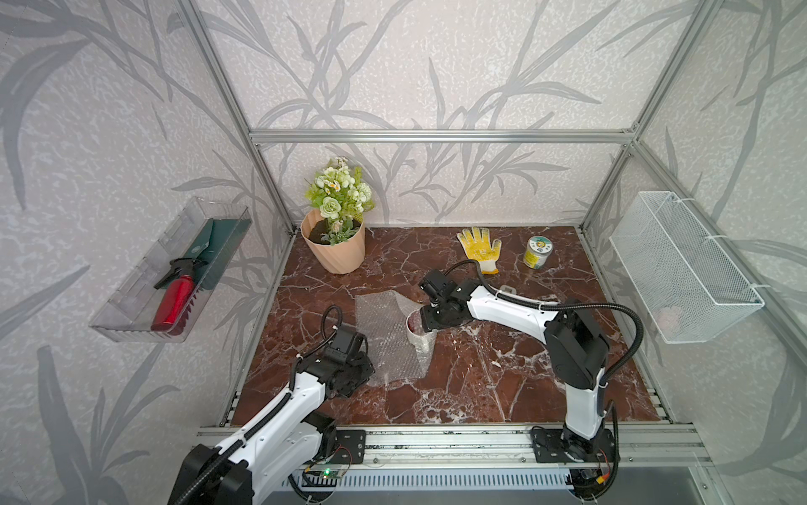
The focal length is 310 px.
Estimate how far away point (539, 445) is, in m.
0.747
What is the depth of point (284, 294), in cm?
103.4
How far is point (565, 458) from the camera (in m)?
0.733
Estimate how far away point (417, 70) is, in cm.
83.6
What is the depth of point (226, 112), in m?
0.874
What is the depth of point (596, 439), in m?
0.631
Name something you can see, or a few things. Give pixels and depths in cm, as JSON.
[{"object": "green white artificial flowers", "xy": [338, 190], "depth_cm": 91.7}, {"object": "aluminium cage frame", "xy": [258, 138], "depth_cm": 94.9}, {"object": "red spray bottle", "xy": [169, 315], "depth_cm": 57.3}, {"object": "dark green trowel", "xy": [213, 245], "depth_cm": 74.6}, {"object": "beige ribbed flower pot", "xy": [345, 258], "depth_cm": 98.3}]
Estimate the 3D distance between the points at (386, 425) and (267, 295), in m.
0.616
